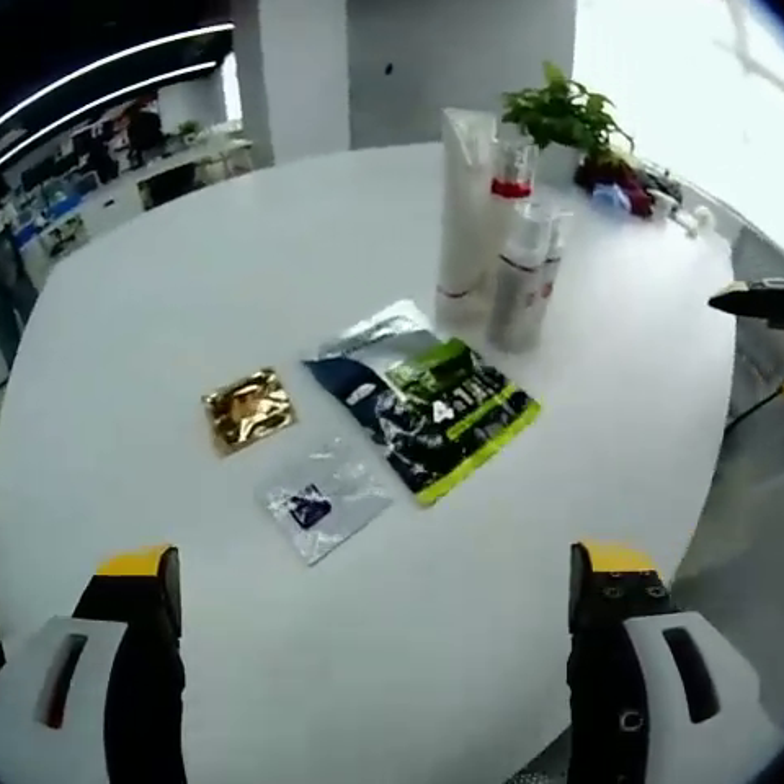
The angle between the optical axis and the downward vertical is 41°.
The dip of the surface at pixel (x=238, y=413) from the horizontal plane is 0°.
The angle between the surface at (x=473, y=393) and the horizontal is 2°.
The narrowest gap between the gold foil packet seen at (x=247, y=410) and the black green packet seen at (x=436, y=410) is 0.025 metres.
